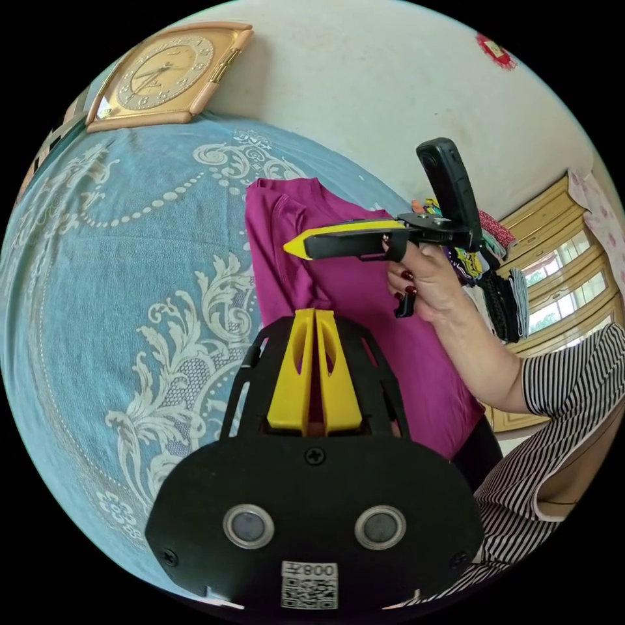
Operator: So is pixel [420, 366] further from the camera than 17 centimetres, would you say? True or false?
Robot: true
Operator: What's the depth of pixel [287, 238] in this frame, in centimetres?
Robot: around 27.5 centimetres
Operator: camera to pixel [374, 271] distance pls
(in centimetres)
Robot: around 38.7 centimetres
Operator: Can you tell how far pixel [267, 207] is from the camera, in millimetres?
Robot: around 262 millimetres
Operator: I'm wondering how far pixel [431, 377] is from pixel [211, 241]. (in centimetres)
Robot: around 52.5 centimetres
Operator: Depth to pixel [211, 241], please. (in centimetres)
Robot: around 21.5 centimetres
